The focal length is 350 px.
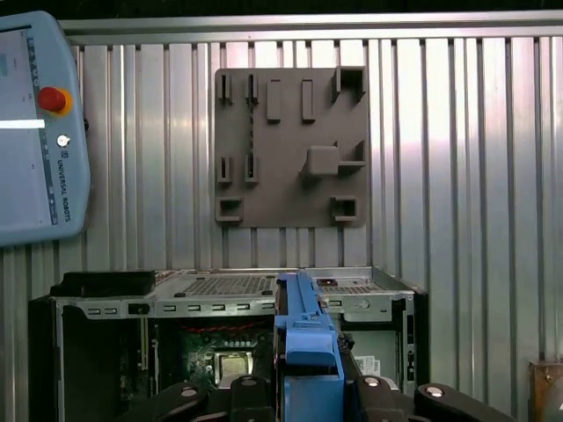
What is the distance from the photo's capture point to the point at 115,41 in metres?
0.481

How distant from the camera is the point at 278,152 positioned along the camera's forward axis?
18.47 inches

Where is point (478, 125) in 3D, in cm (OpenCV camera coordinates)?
(27.3, -12.4, 47.8)

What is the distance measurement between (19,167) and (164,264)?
0.223 metres

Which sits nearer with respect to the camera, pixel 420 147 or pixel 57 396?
pixel 57 396

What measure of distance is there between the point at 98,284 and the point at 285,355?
0.895 feet

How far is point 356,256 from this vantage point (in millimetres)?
477

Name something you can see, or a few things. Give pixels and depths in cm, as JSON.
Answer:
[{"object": "pendant", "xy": [40, 132], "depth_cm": 44.3}]

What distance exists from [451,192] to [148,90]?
0.444 m

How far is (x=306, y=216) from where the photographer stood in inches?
18.65

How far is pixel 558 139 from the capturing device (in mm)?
476

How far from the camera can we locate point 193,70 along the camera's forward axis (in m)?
0.480

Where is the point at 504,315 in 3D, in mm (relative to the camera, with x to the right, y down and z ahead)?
(309, 139, 478)

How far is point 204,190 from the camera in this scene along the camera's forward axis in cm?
47.8

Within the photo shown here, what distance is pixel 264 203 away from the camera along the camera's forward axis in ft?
1.547

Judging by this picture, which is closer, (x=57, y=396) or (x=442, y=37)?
(x=57, y=396)

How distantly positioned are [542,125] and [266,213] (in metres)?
0.401

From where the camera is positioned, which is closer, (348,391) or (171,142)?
(348,391)
